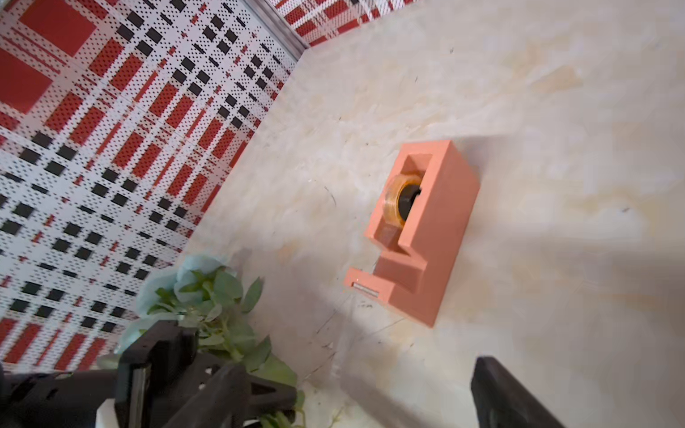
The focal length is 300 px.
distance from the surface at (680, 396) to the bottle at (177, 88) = bottle not visible
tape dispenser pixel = (425, 229)
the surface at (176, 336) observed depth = 7.9 inches
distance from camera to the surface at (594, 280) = 6.4 inches
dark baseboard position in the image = no dark baseboard in view
